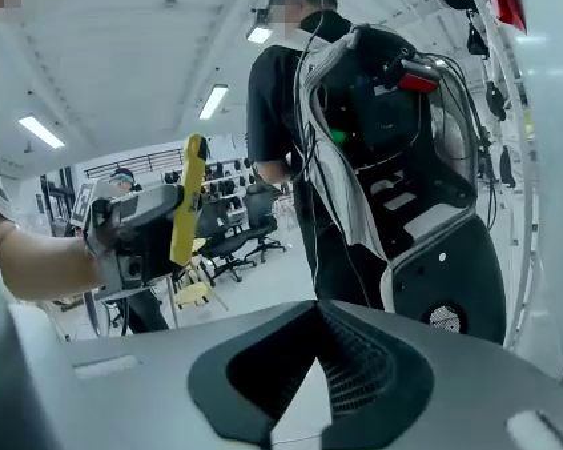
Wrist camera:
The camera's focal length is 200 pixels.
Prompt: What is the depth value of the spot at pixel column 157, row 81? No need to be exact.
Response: Approx. 7 ft

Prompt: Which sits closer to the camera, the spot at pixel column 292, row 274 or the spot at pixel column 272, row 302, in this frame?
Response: The spot at pixel column 272, row 302

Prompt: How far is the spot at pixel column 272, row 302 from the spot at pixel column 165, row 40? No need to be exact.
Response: Approx. 10 ft

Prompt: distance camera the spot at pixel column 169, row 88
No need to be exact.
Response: Approx. 8 ft

